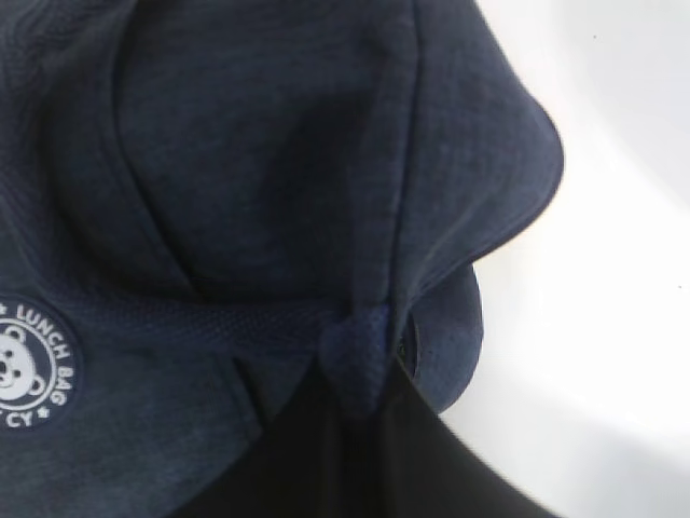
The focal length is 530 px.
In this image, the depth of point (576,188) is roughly 0.372 m.
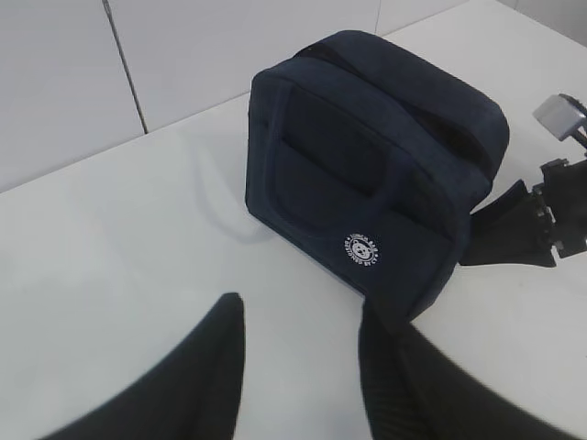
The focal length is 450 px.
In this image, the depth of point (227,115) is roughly 0.629 m.
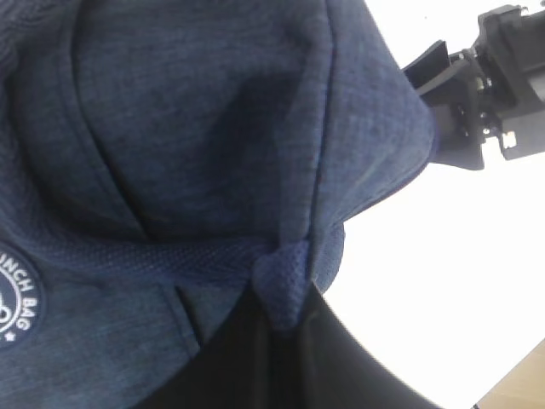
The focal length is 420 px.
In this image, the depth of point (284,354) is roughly 0.085 m.
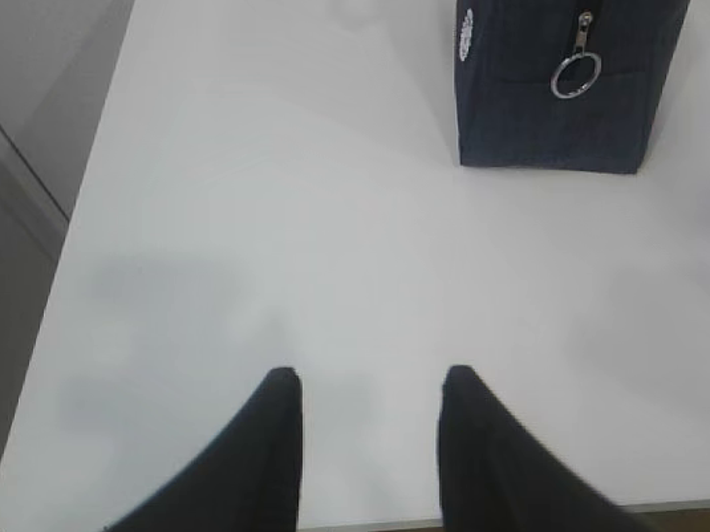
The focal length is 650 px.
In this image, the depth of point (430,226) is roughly 0.440 m.
